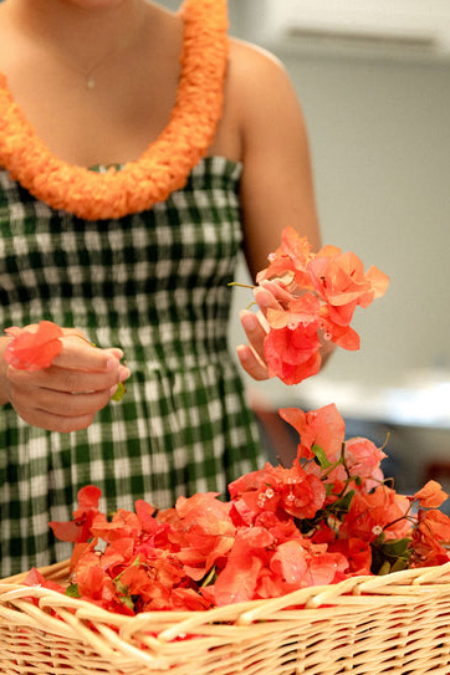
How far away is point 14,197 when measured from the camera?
3.27 feet

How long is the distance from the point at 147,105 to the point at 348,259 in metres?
0.49

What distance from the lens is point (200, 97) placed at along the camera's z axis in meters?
1.04

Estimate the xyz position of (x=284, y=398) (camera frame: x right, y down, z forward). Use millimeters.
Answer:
(298, 307, 4825)

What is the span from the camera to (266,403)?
430 centimetres

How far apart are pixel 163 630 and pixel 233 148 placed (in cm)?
65

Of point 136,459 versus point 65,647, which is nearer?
point 65,647

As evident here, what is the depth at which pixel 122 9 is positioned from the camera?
106 centimetres

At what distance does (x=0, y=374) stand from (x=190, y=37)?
1.56ft

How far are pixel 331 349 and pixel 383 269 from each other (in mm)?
4475

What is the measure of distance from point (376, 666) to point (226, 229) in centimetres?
53

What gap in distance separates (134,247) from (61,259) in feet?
0.26

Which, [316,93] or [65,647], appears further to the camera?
[316,93]

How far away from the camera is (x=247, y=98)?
1079mm

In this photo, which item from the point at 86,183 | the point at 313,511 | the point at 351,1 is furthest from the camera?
the point at 351,1

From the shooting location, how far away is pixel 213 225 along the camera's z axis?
3.40 feet

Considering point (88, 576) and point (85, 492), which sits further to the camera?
point (85, 492)

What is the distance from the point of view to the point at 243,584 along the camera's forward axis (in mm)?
594

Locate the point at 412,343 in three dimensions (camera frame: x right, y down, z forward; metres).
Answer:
(1.05, 0.03, 5.39)

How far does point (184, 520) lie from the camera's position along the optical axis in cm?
71

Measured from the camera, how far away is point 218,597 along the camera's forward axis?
23.3 inches

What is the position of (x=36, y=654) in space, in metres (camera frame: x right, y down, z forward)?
(-0.12, 0.20, 0.62)

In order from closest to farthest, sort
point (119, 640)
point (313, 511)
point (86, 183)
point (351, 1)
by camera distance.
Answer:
point (119, 640) → point (313, 511) → point (86, 183) → point (351, 1)
